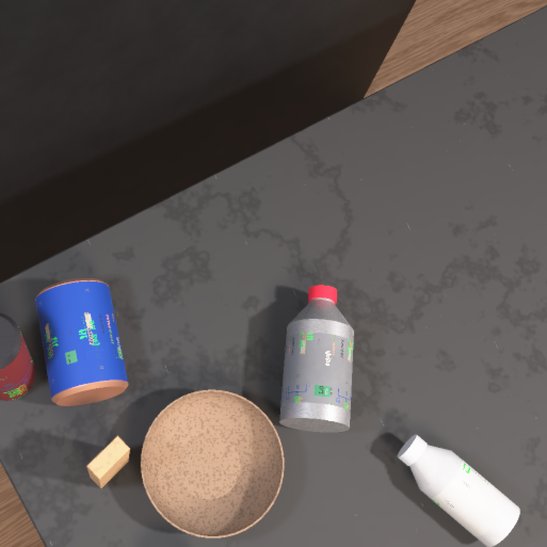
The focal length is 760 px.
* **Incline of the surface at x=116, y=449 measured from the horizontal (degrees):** 1 degree
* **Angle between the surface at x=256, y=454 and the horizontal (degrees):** 35 degrees
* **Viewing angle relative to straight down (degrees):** 23 degrees
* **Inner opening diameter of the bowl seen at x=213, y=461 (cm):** 13 cm
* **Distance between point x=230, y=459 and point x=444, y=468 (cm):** 21 cm
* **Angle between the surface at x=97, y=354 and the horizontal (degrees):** 20 degrees
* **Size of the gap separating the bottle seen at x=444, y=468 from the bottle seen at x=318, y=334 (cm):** 6 cm
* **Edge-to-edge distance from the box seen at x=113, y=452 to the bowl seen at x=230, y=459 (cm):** 1 cm
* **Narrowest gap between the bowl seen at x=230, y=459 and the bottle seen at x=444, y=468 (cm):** 12 cm
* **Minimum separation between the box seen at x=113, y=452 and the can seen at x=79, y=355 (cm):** 5 cm
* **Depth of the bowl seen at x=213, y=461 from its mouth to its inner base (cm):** 4 cm
